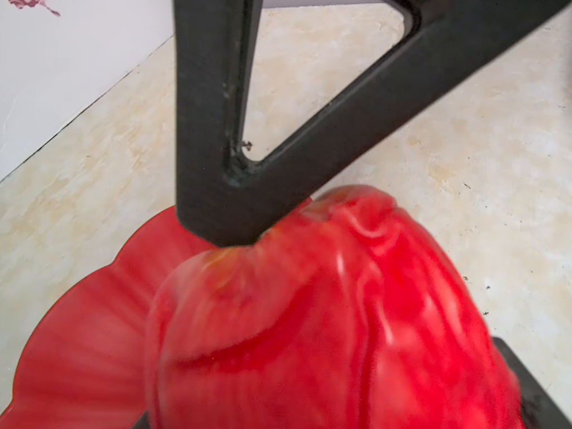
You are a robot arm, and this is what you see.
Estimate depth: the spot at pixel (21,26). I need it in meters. approximately 0.571 m
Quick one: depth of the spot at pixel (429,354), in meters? approximately 0.052 m
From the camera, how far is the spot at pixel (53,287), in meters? approximately 0.395 m
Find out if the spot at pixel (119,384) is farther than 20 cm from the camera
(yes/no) yes
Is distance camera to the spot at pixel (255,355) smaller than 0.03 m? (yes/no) no
